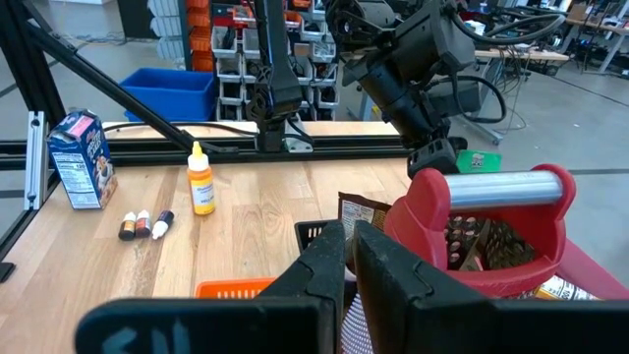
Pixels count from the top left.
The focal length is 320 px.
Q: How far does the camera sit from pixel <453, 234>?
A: roughly 295mm
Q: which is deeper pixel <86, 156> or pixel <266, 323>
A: pixel <86, 156>
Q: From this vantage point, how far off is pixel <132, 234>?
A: roughly 431mm
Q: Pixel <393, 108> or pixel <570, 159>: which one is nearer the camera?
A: pixel <393, 108>
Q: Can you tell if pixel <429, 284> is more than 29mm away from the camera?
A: yes
